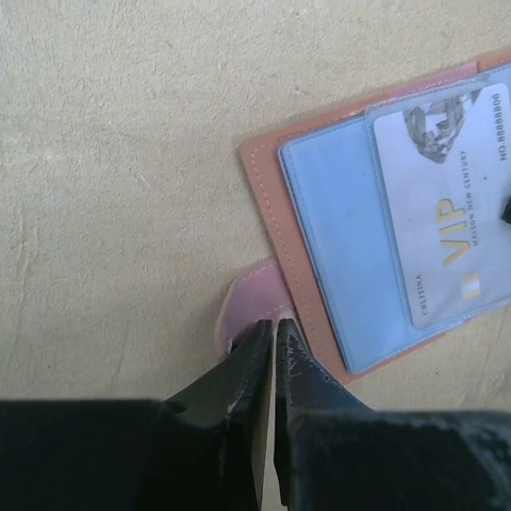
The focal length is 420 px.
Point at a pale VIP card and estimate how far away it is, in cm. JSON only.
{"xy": [447, 149], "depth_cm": 15.5}
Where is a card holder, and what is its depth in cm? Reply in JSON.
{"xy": [336, 188], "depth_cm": 15.0}
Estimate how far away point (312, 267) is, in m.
0.157
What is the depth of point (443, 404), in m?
0.193
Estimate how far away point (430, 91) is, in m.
0.155
